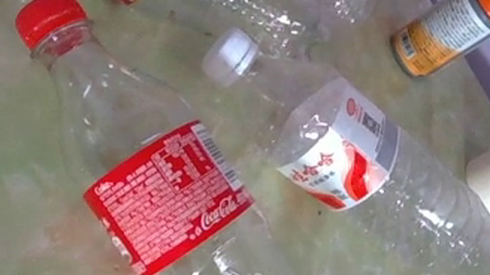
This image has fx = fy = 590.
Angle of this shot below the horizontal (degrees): 42
